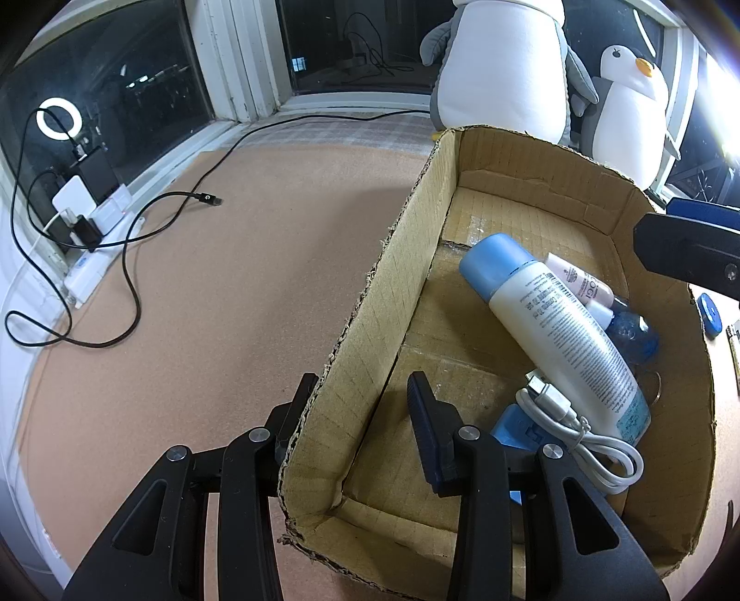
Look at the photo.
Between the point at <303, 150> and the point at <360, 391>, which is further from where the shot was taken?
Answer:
Ranking the point at <360, 391> and the point at <303, 150> by depth, the farther comes out as the point at <303, 150>.
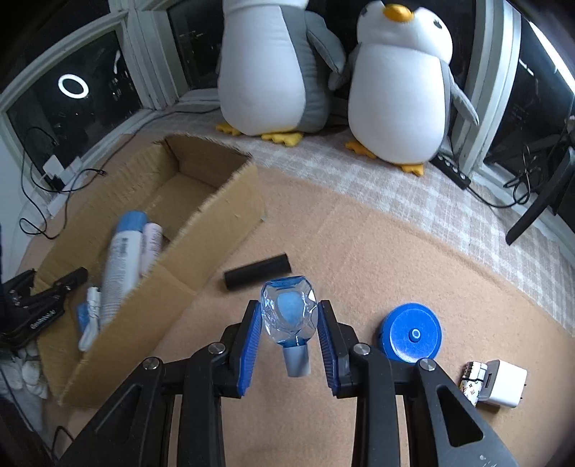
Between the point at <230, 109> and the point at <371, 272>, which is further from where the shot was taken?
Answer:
Ranking the point at <371, 272> and the point at <230, 109> by depth, the farther comes out as the point at <230, 109>.
